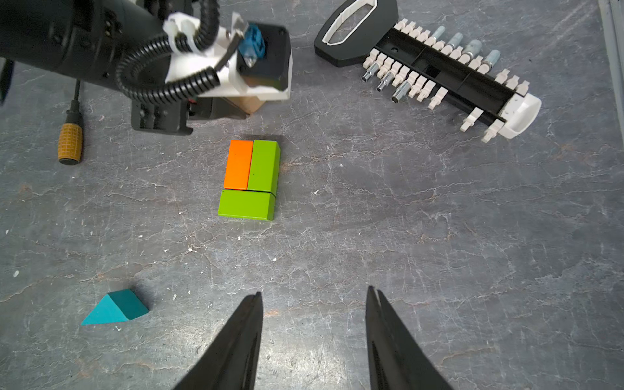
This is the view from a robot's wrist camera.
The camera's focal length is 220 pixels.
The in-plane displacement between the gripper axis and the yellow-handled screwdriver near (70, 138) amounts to thirty-four centimetres to the left and one centimetre up.
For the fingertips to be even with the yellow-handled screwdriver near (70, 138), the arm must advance twenty-four centimetres.
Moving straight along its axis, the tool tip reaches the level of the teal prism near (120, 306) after ten centimetres.
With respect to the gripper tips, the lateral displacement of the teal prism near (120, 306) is twenty-two centimetres to the left.
